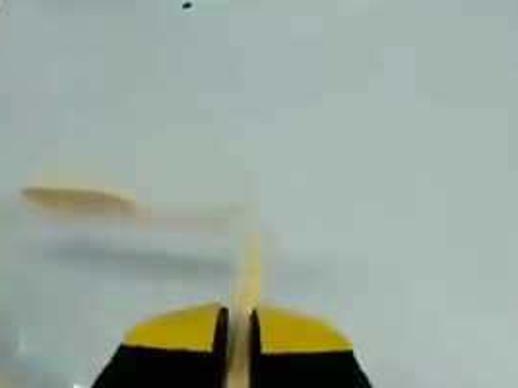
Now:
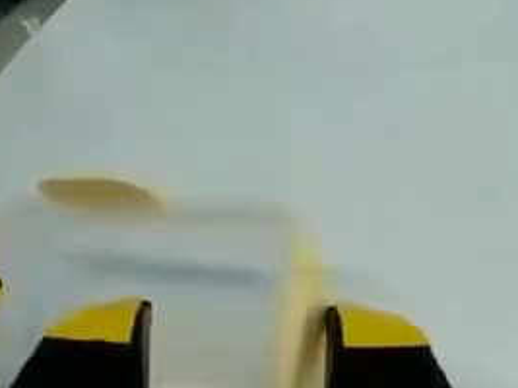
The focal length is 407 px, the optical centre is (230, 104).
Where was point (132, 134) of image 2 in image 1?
[20, 154]
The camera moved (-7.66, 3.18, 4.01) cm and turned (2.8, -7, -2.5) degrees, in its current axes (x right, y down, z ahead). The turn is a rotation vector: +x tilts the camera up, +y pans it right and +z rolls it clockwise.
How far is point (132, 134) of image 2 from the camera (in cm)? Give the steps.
Same point in image 1: (20, 154)
Lens distortion: too large to triangulate
Estimated depth: about 32.4 cm
